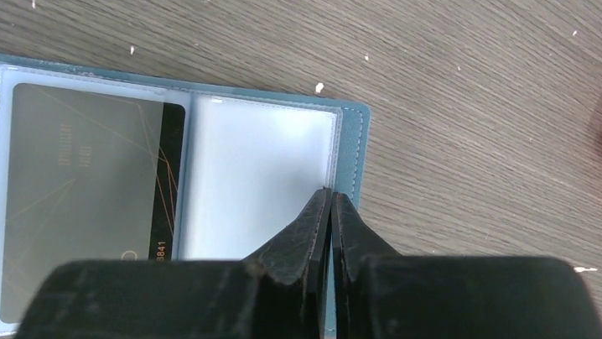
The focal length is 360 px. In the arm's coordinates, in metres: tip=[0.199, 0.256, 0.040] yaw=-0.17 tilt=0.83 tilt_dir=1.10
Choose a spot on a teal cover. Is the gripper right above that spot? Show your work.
Teal cover: at (354, 150)
Going straight down, the gripper lands at: (309, 188)
Error right in the picture ≈ 0.021 m
Error up in the picture ≈ 0.018 m
Picture right, in the arm's axes = (cos(yaw), sin(yaw)) = (cos(-0.17), sin(-0.17)) = (0.986, -0.169)
Picture up, in the arm's axes = (-sin(yaw), cos(yaw)) = (0.169, 0.986)
Move = error right · picture right + error up · picture up = 0.021 · (0.986, -0.169) + 0.018 · (0.169, 0.986) = (0.024, 0.014) m
New position = tip + move = (0.199, 0.256) + (0.024, 0.014) = (0.223, 0.270) m
Length of the move = √(0.024² + 0.014²) = 0.028 m
Lined up (within 0.02 m)? 0.028 ≥ 0.02, so no
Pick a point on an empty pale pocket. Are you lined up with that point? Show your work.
Empty pale pocket: at (260, 175)
Going straight down, the gripper lands at: (309, 188)
Error right in the picture ≈ -0.025 m
Error up in the picture ≈ 0.008 m
Picture right, in the arm's axes = (cos(yaw), sin(yaw)) = (cos(-0.17), sin(-0.17)) = (0.986, -0.169)
Picture up, in the arm's axes = (-sin(yaw), cos(yaw)) = (0.169, 0.986)
Move = error right · picture right + error up · picture up = -0.025 · (0.986, -0.169) + 0.008 · (0.169, 0.986) = (-0.023, 0.012) m
New position = tip + move = (0.199, 0.256) + (-0.023, 0.012) = (0.176, 0.268) m
Length of the move = √((-0.023)² + 0.012²) = 0.026 m
Lined up (within 0.02 m)? 0.026 ≥ 0.02, so no
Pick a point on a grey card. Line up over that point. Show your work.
Grey card: at (79, 191)
Going straight down, the gripper lands at: (309, 188)
Error right in the picture ≈ -0.092 m
Error up in the picture ≈ 0.005 m
Picture right, in the arm's axes = (cos(yaw), sin(yaw)) = (cos(-0.17), sin(-0.17)) = (0.986, -0.169)
Picture up, in the arm's axes = (-sin(yaw), cos(yaw)) = (0.169, 0.986)
Move = error right · picture right + error up · picture up = -0.092 · (0.986, -0.169) + 0.005 · (0.169, 0.986) = (-0.090, 0.020) m
New position = tip + move = (0.199, 0.256) + (-0.090, 0.020) = (0.109, 0.276) m
Length of the move = √((-0.090)² + 0.020²) = 0.092 m
Lined up already (within 0.02 m)? 0.092 ≥ 0.02, so no
